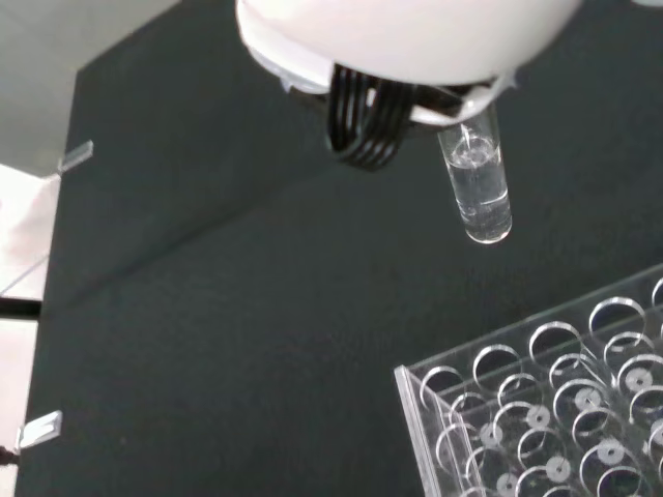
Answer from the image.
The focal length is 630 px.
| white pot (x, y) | no white pot in view |
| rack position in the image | [538, 414] |
